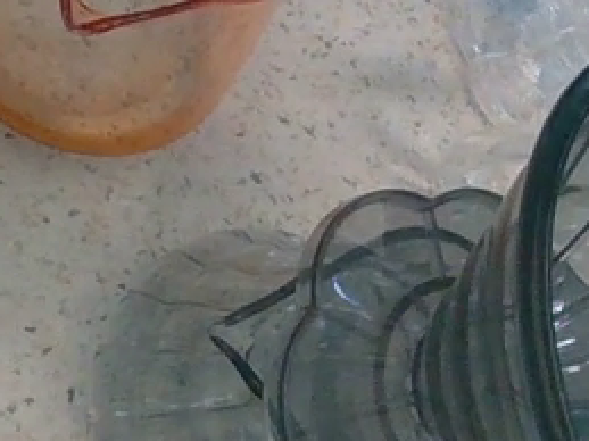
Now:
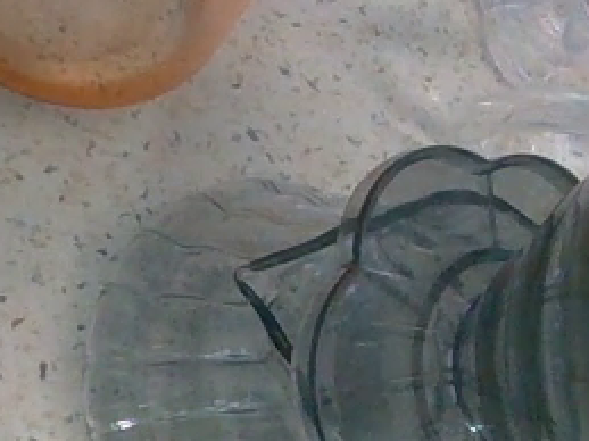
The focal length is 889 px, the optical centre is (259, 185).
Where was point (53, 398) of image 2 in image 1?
[80, 421]
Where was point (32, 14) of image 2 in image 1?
[54, 75]
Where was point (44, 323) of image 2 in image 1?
[70, 352]
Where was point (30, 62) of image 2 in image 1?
[54, 117]
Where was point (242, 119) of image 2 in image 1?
[246, 164]
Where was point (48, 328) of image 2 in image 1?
[75, 356]
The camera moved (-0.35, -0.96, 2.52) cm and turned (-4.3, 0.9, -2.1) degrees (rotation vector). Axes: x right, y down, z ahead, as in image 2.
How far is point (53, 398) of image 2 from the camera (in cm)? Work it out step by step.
Match in image 1: (80, 421)
Lens distortion: small
With the camera's turn undone = (80, 421) rotated by (4.3, -0.9, 2.1) degrees = (61, 345)
Disparity in y = 345 - 398 = -53 px
Pixels from centre = 345 - 185 = 160 px
Depth = (focal length × move down - pixels from centre × move ahead) / disparity = (889 × (-0.96) - 160 × 2.52) / (-53) = (-853.44 - 403.2) / (-53) = -1256.64 / (-53) = 23.7 cm
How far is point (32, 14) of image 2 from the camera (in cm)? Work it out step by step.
Match in image 1: (54, 75)
Lens distortion: small
With the camera's turn undone = (54, 75) rotated by (4.3, -0.9, 2.1) degrees = (42, -2)
Disparity in y = -2 - 14 = -16 px
Pixels from centre = -2 - 185 = -187 px
Depth = (focal length × move down - pixels from centre × move ahead) / disparity = (889 × (-0.96) - (-187) × 2.52) / (-16) = (-853.44 - (-471.24)) / (-16) = -382.2 / (-16) = 23.9 cm
